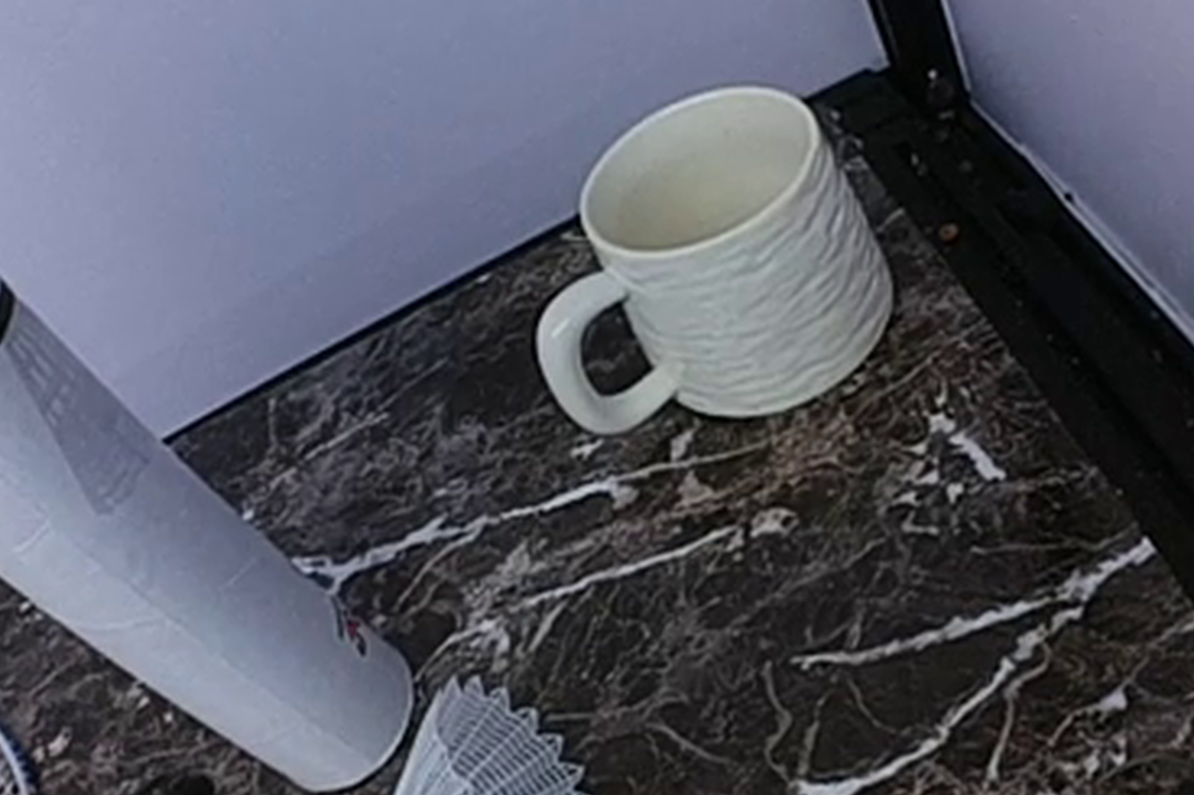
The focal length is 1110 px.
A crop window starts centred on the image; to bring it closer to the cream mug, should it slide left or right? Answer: right
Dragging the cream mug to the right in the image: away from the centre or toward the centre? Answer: away from the centre
